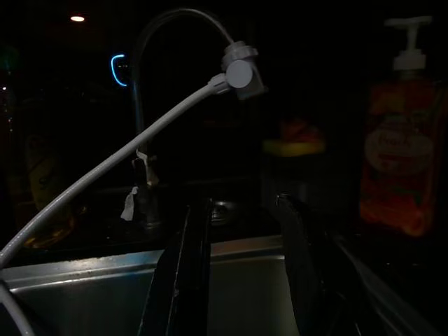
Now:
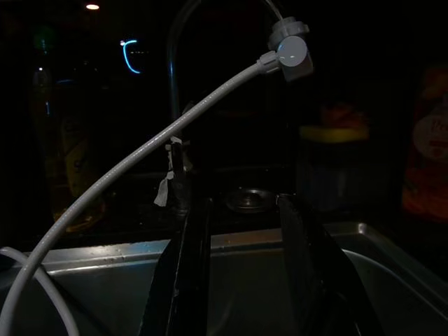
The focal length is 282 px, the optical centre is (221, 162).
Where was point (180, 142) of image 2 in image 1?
[144, 157]
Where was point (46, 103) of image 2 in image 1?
[9, 120]
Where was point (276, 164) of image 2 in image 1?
[243, 176]
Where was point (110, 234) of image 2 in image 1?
[77, 249]
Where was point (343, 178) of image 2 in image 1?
[304, 190]
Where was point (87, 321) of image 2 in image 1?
out of view
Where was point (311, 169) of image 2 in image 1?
[274, 182]
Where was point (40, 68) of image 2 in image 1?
[4, 88]
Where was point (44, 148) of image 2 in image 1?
[8, 165]
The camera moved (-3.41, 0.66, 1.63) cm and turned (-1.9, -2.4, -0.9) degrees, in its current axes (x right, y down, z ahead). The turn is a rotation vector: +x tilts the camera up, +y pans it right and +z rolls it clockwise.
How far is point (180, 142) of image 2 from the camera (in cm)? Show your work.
Match in image 1: (144, 157)
Lens distortion: small
With the camera's turn undone = (144, 157) rotated by (1.9, 2.4, 0.9) degrees = (157, 147)
Disparity in x = 157 - 180 = -23 px
Pixels from centre = 157 - 221 = -64 px
Depth = (focal length * move right - pixels from centre * move ahead) / disparity = (282 * (-3.41) - (-64) * 1.63) / (-23) = (-961.62 - (-104.32)) / (-23) = -857.3 / (-23) = 37.3 cm
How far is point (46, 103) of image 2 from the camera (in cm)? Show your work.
Match in image 1: (9, 120)
Lens distortion: small
With the camera's turn undone = (9, 120) rotated by (1.9, 2.4, 0.9) degrees = (27, 109)
Disparity in x = 27 - 46 = -19 px
Pixels from centre = 27 - 221 = -194 px
Depth = (focal length * move right - pixels from centre * move ahead) / disparity = (282 * (-3.41) - (-194) * 1.63) / (-19) = (-961.62 - (-316.22)) / (-19) = -645.4 / (-19) = 34.0 cm
